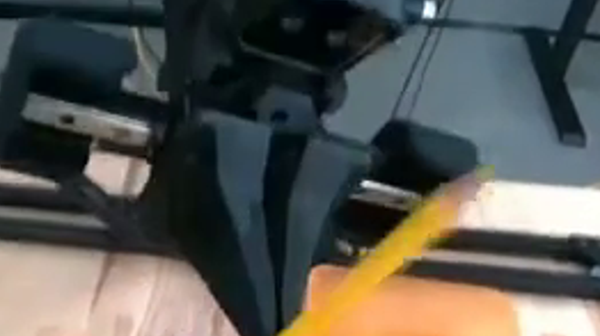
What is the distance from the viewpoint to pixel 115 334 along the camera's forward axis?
0.694m

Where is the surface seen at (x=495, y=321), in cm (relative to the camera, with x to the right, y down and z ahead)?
(19.1, 15.4, 76.4)

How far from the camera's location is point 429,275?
800mm

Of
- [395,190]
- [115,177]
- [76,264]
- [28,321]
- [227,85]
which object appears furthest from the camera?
[115,177]

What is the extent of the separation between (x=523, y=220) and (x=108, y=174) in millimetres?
486

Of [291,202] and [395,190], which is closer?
[291,202]

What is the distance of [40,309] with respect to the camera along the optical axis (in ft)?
2.307

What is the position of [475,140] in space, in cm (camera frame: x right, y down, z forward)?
(54.2, -8.0, 249.6)

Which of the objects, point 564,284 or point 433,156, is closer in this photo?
point 433,156

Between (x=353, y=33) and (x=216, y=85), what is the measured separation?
0.162 ft

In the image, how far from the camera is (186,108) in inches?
9.58

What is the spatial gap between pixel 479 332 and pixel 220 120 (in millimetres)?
580

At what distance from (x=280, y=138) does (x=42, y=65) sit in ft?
0.273

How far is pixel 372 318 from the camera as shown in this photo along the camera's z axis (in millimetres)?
756

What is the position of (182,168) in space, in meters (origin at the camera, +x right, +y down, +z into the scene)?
(-0.039, 0.000, 0.245)

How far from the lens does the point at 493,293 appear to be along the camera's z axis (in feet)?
2.554

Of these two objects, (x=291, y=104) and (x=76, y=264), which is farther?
(x=76, y=264)

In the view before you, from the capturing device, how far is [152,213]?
264 mm

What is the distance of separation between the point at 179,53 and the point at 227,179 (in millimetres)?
50

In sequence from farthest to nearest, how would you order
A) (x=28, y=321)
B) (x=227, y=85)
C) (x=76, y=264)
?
1. (x=76, y=264)
2. (x=28, y=321)
3. (x=227, y=85)

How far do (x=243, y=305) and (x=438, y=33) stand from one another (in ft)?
9.534

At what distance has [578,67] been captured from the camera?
9.752 feet

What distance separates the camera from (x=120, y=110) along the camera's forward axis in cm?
25.1
